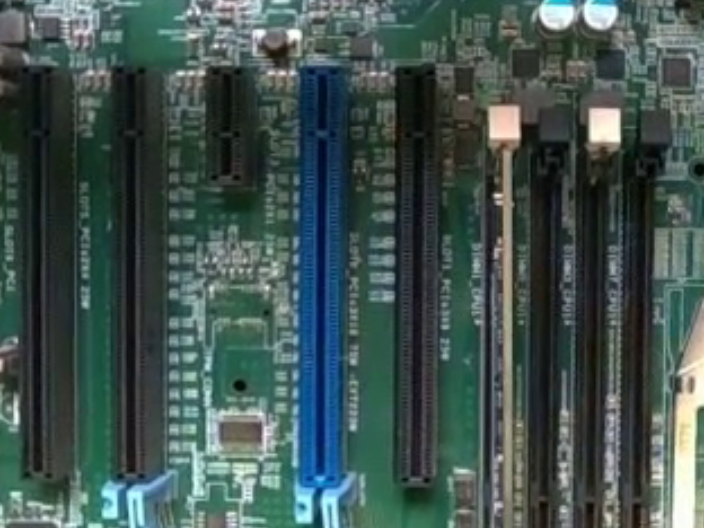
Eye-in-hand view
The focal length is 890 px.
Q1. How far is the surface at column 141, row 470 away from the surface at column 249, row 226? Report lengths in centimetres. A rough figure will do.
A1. I'd say 6 cm.

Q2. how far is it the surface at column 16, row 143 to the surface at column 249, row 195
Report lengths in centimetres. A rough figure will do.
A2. I get 5 cm.

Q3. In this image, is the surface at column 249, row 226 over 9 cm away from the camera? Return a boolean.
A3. True

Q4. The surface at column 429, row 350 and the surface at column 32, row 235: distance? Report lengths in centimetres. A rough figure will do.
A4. approx 9 cm

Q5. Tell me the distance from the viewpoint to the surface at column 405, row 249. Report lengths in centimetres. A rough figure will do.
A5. 19 cm, roughly.

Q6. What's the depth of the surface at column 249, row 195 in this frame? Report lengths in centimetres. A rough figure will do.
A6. About 20 cm from the camera.

